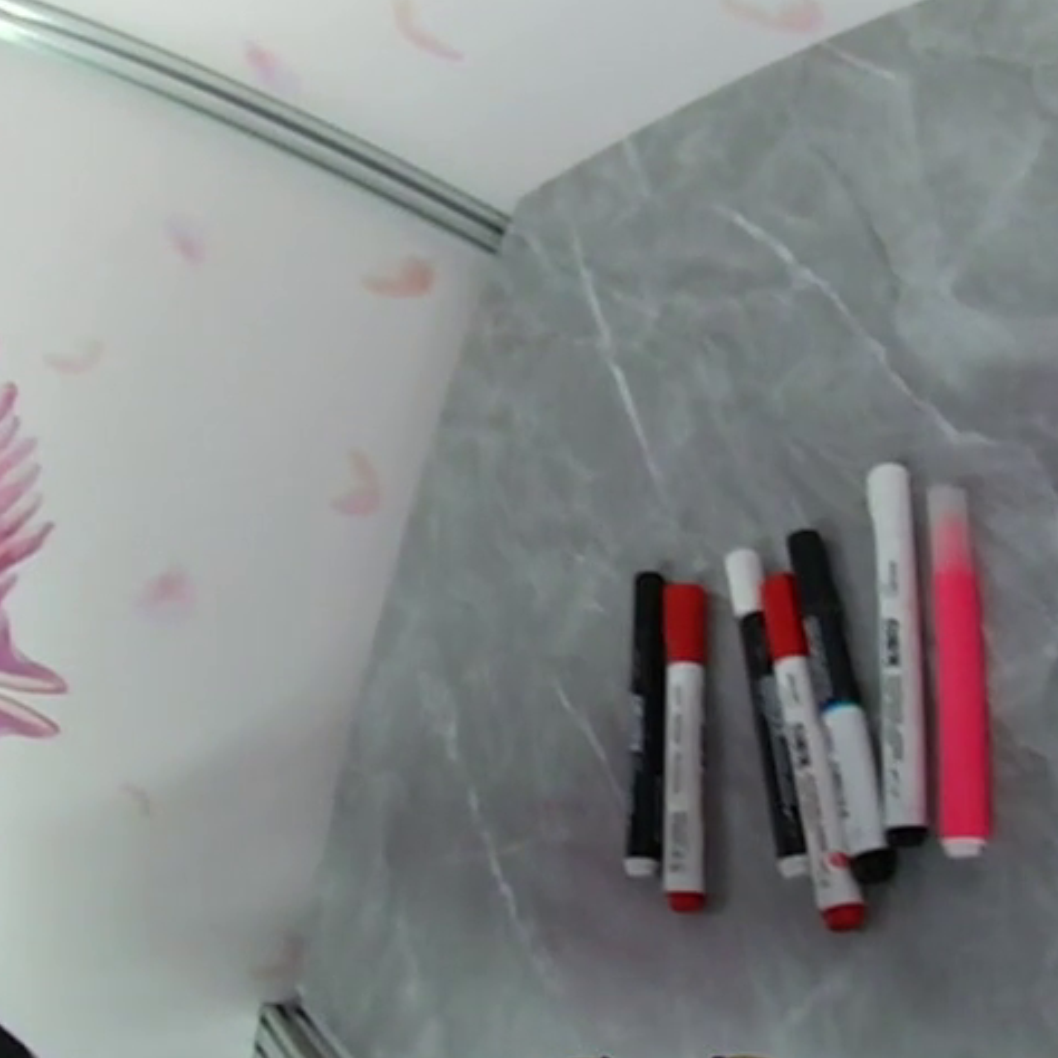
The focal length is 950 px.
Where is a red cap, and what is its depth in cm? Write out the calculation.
Location: (684, 599)
Opposite edges: (685, 583), (685, 661)
Size in pixels = 661 - 583 = 78 px
Actual size ~ 3.6 cm
Depth = focal length * actual size / size in pixels = 950 * 3.6 / 78 = 43.8 cm
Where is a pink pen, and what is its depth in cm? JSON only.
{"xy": [963, 713], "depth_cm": 30.3}
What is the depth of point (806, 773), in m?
0.342
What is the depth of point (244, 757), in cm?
71.5
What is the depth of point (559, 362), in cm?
61.3
